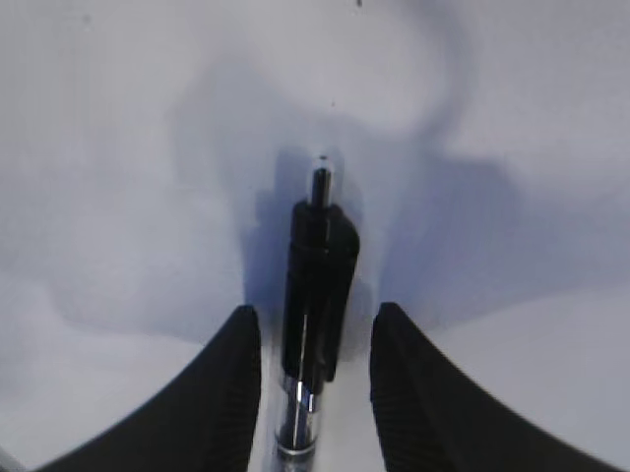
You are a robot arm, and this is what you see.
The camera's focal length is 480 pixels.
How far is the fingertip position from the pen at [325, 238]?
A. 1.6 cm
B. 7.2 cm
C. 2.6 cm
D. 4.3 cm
C. 2.6 cm

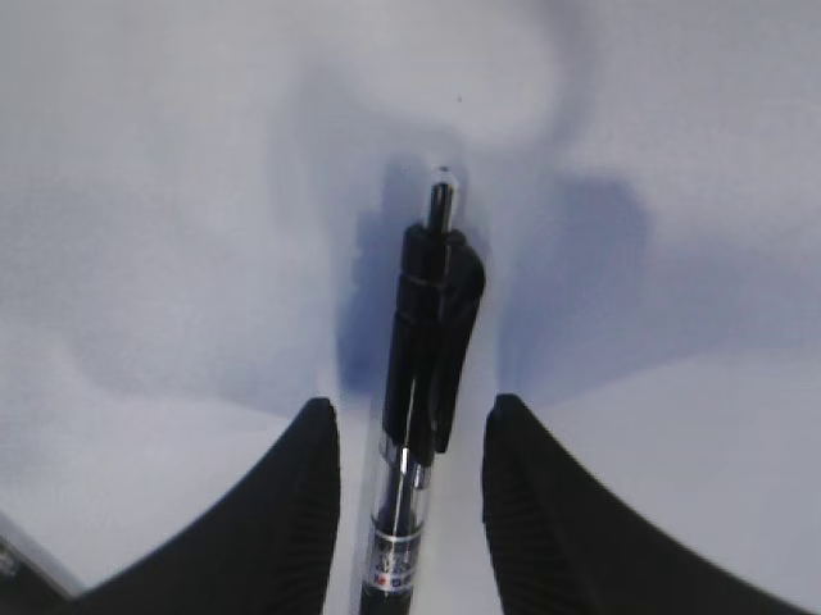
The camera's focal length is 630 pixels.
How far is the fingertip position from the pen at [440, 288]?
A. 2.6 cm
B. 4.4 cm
A. 2.6 cm

